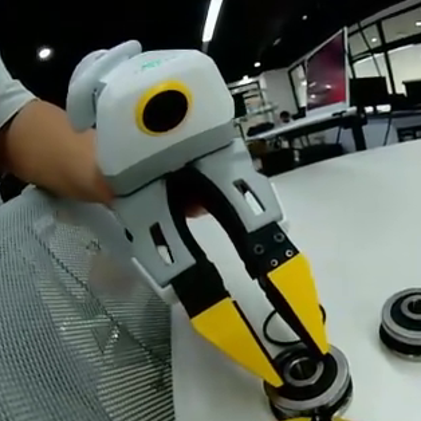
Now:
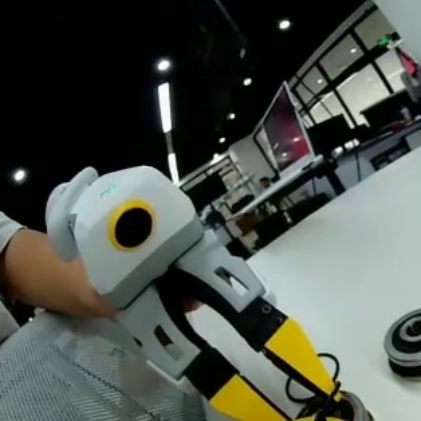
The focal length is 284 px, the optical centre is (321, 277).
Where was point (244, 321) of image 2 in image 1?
[252, 243]
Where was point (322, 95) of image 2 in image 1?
[371, 53]
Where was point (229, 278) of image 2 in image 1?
[246, 193]
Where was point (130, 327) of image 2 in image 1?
[125, 218]
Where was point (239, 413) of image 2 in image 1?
[218, 339]
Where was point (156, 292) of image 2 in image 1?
[164, 188]
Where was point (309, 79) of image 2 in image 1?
[364, 34]
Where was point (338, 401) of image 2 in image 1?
[324, 355]
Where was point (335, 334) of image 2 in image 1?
[335, 285]
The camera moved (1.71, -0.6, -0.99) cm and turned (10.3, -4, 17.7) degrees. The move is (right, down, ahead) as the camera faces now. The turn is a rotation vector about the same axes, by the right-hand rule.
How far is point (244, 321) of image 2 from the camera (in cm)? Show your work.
In image 1: (252, 243)
Lens distortion: small
Without the rotation = (252, 243) rotated by (-10.3, 4, -17.7) degrees = (273, 313)
Parallax in x = 273 - 244 = 29 px
Pixels from centre = 273 - 321 = -48 px
Depth = (focal length * move right - pixels from centre * move ahead) / parallax = (284 * 1.71 - (-48) * (-0.99)) / 29 = (485.64 - 47.52) / 29 = 438.12 / 29 = 15.1 cm
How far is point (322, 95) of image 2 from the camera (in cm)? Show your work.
In image 1: (371, 53)
Lens distortion: too large to triangulate
Estimated depth: about 363.2 cm
